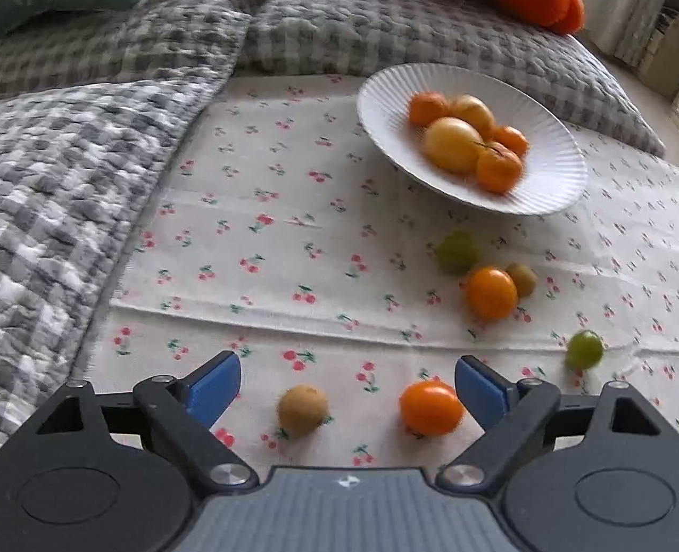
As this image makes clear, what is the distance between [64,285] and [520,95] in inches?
17.05

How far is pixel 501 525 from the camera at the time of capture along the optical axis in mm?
46

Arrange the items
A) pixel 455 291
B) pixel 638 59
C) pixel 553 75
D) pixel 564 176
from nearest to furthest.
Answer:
pixel 455 291, pixel 564 176, pixel 553 75, pixel 638 59

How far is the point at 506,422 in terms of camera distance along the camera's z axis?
0.077 metres

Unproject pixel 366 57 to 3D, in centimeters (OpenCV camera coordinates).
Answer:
(2.8, -23.6, 38.2)

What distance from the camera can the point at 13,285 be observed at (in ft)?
0.573

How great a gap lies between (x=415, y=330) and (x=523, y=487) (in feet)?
0.633

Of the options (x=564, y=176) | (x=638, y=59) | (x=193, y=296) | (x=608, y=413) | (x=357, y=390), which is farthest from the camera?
(x=638, y=59)

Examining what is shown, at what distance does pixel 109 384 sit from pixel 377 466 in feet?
0.528

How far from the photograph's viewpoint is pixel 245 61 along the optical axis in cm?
37.8

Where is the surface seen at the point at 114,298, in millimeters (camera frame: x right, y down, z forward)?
(-148, 15, 231)

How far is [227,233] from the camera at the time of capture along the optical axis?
10.67 inches

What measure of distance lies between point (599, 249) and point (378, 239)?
203 mm

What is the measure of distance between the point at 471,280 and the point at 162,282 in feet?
0.664

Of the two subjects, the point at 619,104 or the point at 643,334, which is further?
the point at 619,104

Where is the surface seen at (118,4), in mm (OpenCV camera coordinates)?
(-247, -297, 309)

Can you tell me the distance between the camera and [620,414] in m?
0.074

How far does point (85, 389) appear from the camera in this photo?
8.6 centimetres

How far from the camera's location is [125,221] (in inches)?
9.45

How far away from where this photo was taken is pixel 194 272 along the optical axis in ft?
0.825

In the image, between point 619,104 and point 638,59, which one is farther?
point 638,59

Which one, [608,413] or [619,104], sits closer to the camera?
[608,413]

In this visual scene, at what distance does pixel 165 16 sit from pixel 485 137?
359 millimetres
